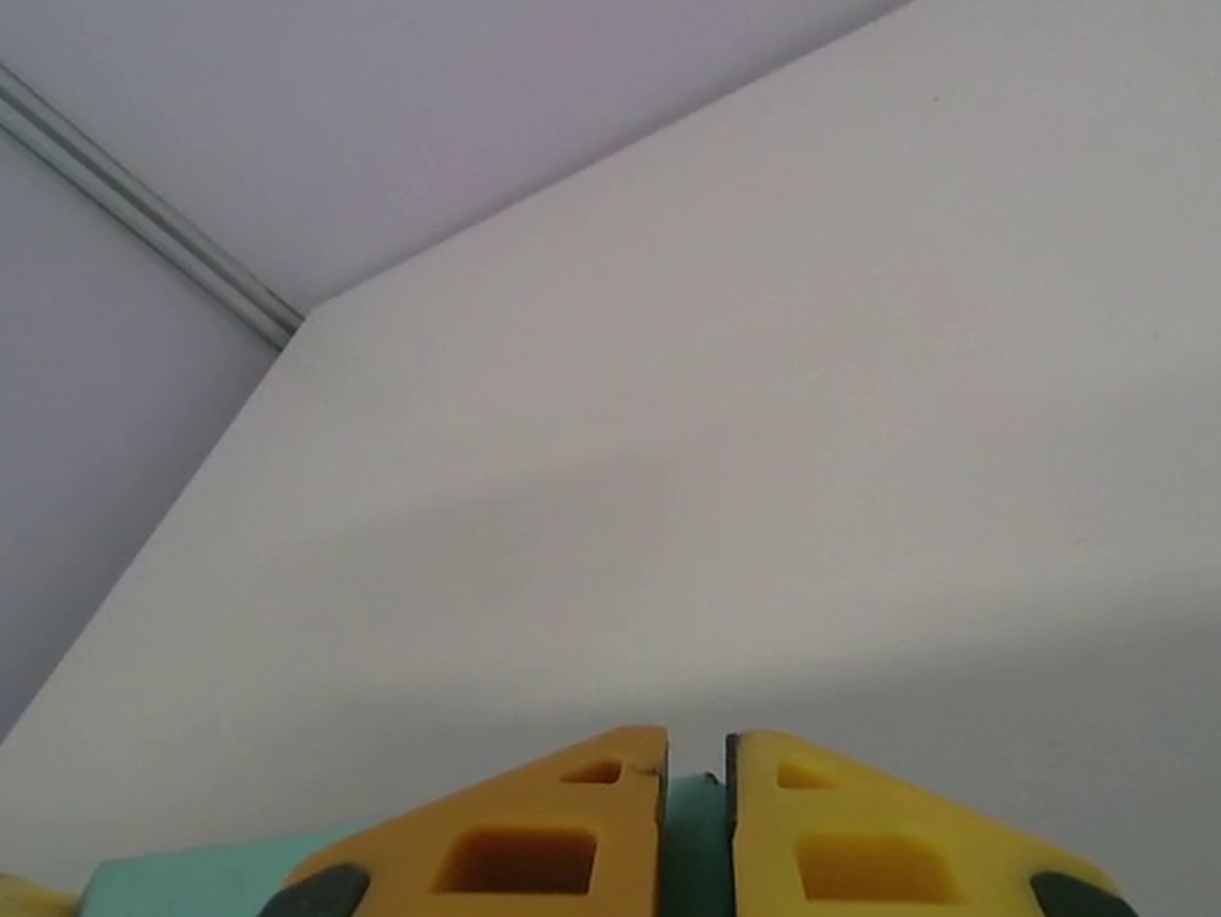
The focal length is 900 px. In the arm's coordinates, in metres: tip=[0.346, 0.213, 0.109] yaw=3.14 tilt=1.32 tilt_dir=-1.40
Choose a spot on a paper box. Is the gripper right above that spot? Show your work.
Paper box: at (694, 888)
Where the gripper would land: below the image
Error right in the image ≈ 0.005 m
Error up in the image ≈ -0.014 m, after correcting for the viewing angle (in raw pixels, the point is above the landing spot)
Image right, in the arm's axes = (cos(yaw), sin(yaw)) = (cos(3.14), sin(3.14)) = (-1.000, 0.002)
Image up, in the arm's axes = (-sin(yaw), cos(yaw)) = (-0.002, -1.000)
Move = error right * image right + error up * image up = 0.005 * (-1.000, 0.002) + (-0.014) * (-0.002, -1.000) = (-0.005, 0.014) m
New position = tip + move = (0.346, 0.213) + (-0.005, 0.014) = (0.341, 0.227) m
Length of the move = sqrt((-0.005)^2 + 0.014^2) = 0.015 m
Lined up (within 0.02 m)? 0.015 < 0.02, so yes
